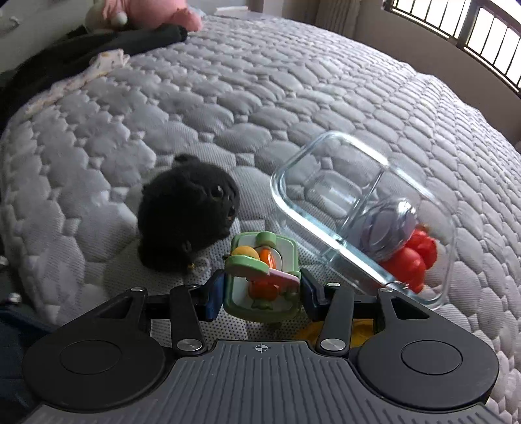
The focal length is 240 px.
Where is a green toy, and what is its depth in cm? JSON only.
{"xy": [262, 280], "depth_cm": 11.0}
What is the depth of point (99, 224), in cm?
21.4
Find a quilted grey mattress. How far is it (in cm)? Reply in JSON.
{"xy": [260, 97], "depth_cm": 39.0}
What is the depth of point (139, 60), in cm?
48.6
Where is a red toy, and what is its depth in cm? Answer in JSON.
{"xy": [414, 261], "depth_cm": 18.2}
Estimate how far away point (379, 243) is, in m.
0.188
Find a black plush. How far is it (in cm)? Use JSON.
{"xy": [189, 212], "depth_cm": 16.4}
